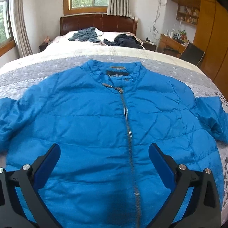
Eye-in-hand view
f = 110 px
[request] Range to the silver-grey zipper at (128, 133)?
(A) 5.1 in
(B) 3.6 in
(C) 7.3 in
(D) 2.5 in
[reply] C
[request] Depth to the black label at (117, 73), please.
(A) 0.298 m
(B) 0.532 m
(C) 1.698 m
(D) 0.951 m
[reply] A
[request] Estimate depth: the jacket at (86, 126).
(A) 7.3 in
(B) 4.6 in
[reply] A
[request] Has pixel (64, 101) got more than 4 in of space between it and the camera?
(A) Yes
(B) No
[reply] A
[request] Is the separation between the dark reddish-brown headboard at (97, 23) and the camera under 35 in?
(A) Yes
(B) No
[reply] B
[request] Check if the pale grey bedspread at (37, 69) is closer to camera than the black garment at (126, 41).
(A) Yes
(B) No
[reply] A
